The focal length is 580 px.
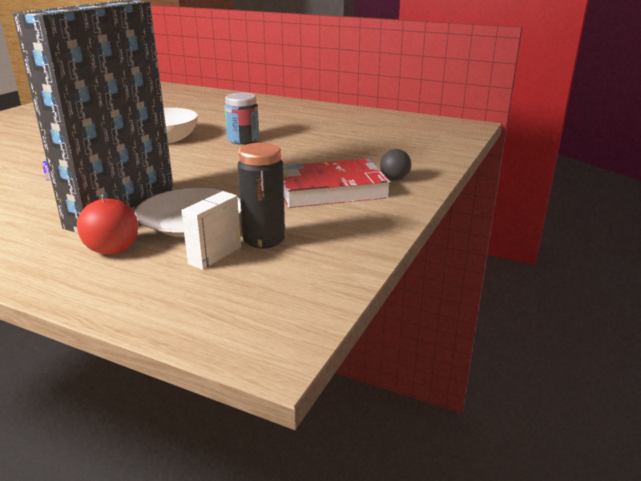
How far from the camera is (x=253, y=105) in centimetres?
120.7

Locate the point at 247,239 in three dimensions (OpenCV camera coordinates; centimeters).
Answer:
(-10.4, -0.2, 81.7)

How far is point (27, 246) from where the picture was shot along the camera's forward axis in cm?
82.5

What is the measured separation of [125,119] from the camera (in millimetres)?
865

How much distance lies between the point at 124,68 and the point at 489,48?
842mm

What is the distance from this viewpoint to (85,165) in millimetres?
817

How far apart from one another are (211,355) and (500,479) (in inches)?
49.56

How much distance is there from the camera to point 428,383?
1.806 meters

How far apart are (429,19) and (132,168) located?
5.967ft

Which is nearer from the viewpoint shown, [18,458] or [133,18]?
[133,18]

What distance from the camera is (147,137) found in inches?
35.95

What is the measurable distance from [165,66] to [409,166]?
40.36 inches

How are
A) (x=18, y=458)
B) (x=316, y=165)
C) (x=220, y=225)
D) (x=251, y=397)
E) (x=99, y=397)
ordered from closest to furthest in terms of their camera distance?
(x=251, y=397), (x=220, y=225), (x=316, y=165), (x=18, y=458), (x=99, y=397)

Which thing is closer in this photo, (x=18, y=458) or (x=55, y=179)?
(x=55, y=179)

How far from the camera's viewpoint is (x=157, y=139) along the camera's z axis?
935 millimetres

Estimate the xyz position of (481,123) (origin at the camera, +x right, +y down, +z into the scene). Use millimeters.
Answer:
(381, -277, 1371)

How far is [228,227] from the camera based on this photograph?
788 mm
